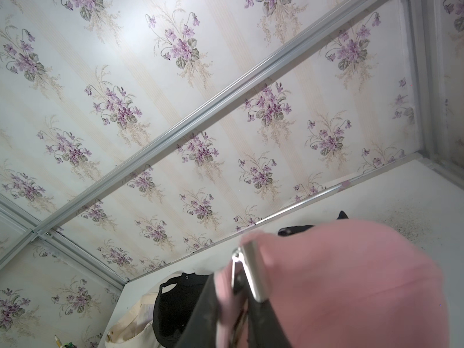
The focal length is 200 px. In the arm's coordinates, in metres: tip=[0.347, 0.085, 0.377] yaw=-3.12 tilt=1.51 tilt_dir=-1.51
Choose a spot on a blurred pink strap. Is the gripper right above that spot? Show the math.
Blurred pink strap: at (225, 289)
Where the gripper would land: (231, 284)
Offset right in the picture ~ 0.004 m
Offset up in the picture ~ -0.010 m
Picture right, in the arm's axes = (cos(yaw), sin(yaw)) = (cos(-3.12), sin(-3.12)) = (-1.000, -0.022)
Picture up, in the arm's axes = (-sin(yaw), cos(yaw)) = (0.022, -1.000)
Move = offset right * picture right + offset up * picture up = 0.004 * (-1.000, -0.022) + (-0.010) * (0.022, -1.000) = (-0.004, 0.010) m
New position = tip + move = (0.347, 0.085) + (-0.004, 0.010) = (0.343, 0.095) m
Distance to move = sqrt((-0.004)**2 + 0.010**2) = 0.011 m
Lined up (within 0.02 m)? 0.011 < 0.02, so yes
